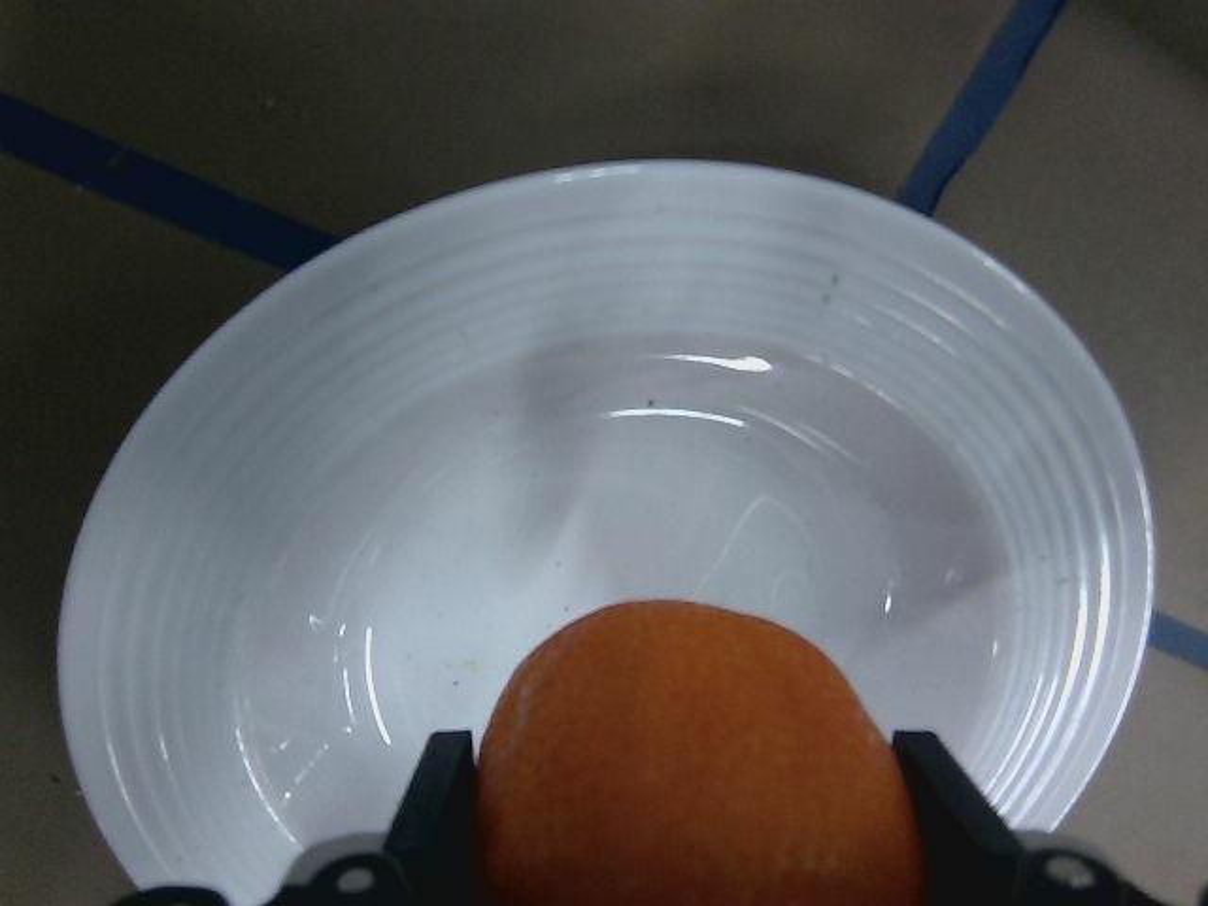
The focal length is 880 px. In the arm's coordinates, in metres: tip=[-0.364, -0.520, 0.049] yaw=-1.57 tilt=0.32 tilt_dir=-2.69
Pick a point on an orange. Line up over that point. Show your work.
Orange: pixel (682, 754)
Going straight down, the gripper lands at: (628, 603)
Offset right in the picture ≈ -0.006 m, after correcting for the viewing angle (in raw pixels, the point is right of the landing spot)
Offset up in the picture ≈ 0.031 m, after correcting for the viewing angle (in raw pixels, the point is below the landing spot)
Picture right, in the arm's axes = (cos(yaw), sin(yaw)) = (cos(-1.57), sin(-1.57)) = (0.001, -1.000)
Picture up, in the arm's axes = (-sin(yaw), cos(yaw)) = (1.000, 0.001)
Move = offset right × picture right + offset up × picture up = -0.006 × (0.001, -1.000) + 0.031 × (1.000, 0.001) = (0.031, 0.006) m
Target = tip + move = (-0.364, -0.520) + (0.031, 0.006) = (-0.333, -0.514) m
Distance to move = √(0.031² + 0.006²) = 0.032 m
Lined up to begin with (within 0.02 m)? 0.032 ≥ 0.02, so no
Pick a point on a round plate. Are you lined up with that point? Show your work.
Round plate: pixel (552, 397)
Going straight down, the gripper lands at: (628, 603)
Offset right in the picture ≈ -0.017 m
Offset up in the picture ≈ 0.062 m
Picture right, in the arm's axes = (cos(yaw), sin(yaw)) = (cos(-1.57), sin(-1.57)) = (0.001, -1.000)
Picture up, in the arm's axes = (-sin(yaw), cos(yaw)) = (1.000, 0.001)
Move = offset right × picture right + offset up × picture up = -0.017 × (0.001, -1.000) + 0.062 × (1.000, 0.001) = (0.062, 0.017) m
Target = tip + move = (-0.364, -0.520) + (0.062, 0.017) = (-0.302, -0.503) m
Distance to move = √(0.062² + 0.017²) = 0.064 m
Lined up (within 0.02 m)? 0.064 ≥ 0.02, so no
